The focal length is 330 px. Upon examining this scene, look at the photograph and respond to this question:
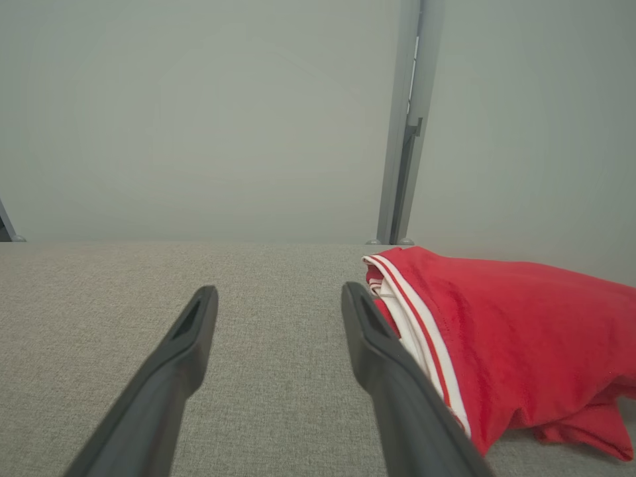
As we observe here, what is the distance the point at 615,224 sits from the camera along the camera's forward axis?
0.794 metres

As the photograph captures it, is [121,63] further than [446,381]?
Yes

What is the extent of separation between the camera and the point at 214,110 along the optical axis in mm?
661

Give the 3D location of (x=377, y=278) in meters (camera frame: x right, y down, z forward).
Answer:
(0.052, 0.035, 0.294)

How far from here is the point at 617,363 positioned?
0.720 feet

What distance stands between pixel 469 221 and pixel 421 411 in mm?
793

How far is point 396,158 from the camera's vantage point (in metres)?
0.729

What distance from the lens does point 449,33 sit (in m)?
0.631

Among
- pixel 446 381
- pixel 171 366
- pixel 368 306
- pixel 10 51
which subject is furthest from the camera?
pixel 10 51

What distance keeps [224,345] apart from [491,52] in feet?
2.259

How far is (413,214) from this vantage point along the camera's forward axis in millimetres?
781

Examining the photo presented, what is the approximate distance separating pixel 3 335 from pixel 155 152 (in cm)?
49.1

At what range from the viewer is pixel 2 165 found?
658 mm

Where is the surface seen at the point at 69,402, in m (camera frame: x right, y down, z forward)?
(-0.192, 0.127, 0.220)

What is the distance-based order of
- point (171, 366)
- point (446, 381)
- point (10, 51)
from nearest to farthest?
1. point (171, 366)
2. point (446, 381)
3. point (10, 51)

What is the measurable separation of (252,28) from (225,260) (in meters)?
0.451

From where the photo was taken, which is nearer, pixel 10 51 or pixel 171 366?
pixel 171 366

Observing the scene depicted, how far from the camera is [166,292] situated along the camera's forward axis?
1.136 feet

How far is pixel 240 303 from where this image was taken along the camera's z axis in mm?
328

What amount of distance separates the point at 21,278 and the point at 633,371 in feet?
2.021

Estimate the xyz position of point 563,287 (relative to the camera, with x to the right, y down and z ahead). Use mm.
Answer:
(187, 38, 270)

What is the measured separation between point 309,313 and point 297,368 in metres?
0.070

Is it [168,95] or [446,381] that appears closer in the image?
[446,381]
